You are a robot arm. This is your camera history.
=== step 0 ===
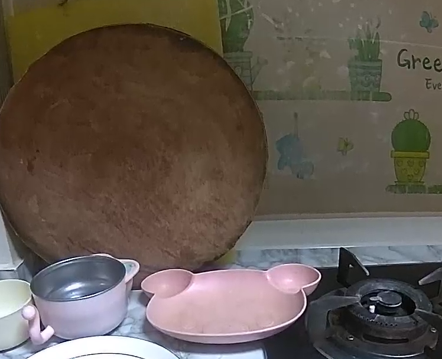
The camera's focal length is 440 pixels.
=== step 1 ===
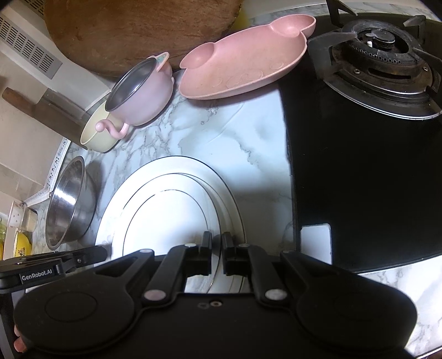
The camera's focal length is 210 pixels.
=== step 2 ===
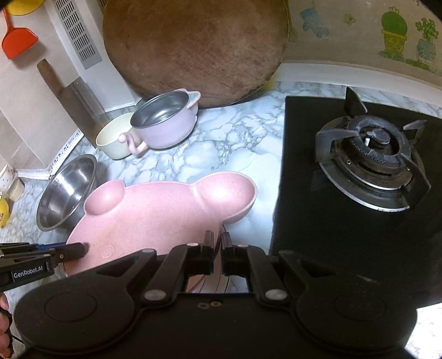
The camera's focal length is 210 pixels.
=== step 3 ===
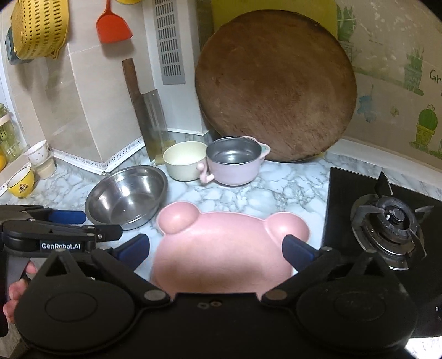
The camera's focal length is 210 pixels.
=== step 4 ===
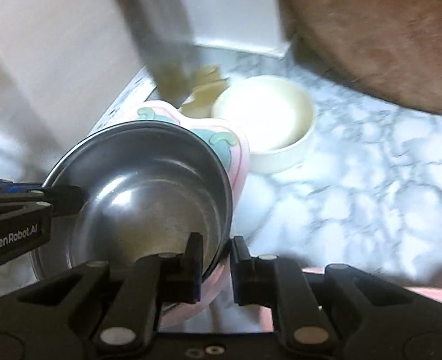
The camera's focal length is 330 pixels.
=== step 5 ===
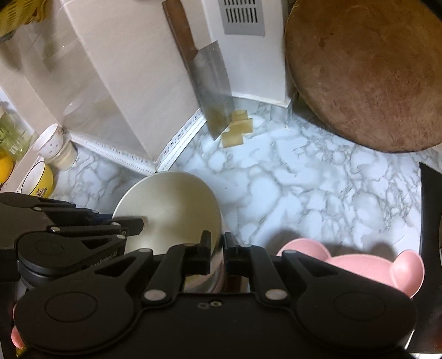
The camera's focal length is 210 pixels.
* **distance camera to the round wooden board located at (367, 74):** 9.1 inches
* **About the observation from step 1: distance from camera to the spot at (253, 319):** 1.9 inches
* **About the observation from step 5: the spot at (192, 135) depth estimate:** 15.0 inches
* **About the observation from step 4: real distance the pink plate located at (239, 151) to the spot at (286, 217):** 7.2 inches
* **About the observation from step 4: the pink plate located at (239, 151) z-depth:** 6.9 inches
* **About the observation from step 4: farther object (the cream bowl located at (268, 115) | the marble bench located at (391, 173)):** the cream bowl
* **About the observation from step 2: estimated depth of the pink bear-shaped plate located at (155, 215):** 8.6 inches
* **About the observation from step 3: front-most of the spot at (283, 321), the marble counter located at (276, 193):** the spot at (283, 321)
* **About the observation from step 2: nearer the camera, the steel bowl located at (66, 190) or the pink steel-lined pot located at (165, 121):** the pink steel-lined pot
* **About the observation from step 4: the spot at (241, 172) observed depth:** 6.8 inches
